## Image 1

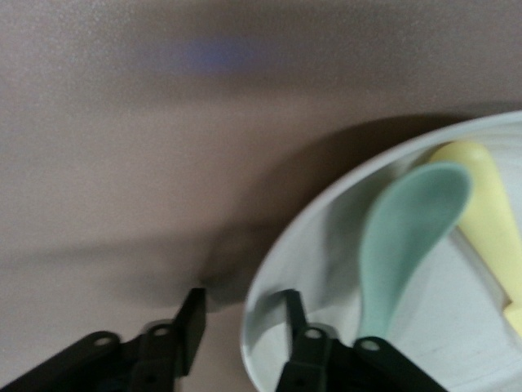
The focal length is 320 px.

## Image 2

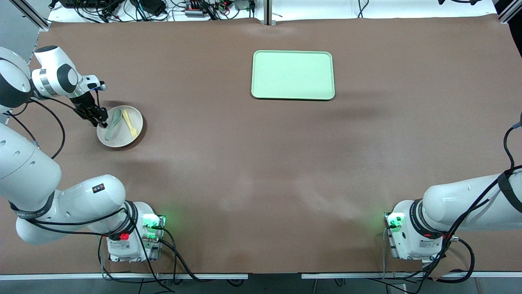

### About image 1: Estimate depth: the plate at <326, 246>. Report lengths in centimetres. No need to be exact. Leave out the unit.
14

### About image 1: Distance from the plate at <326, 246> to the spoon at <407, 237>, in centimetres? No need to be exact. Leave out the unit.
3

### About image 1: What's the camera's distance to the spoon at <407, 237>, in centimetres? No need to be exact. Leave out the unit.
13

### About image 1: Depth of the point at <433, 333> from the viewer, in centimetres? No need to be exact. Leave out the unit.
18

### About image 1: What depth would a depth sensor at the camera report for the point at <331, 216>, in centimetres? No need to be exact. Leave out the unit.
14

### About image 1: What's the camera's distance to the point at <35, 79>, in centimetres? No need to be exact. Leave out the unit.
11

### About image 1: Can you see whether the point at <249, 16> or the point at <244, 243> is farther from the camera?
point at <244, 243>

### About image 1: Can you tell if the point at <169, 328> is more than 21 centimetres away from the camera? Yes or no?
No.

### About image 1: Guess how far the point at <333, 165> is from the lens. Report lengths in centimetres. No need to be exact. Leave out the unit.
13

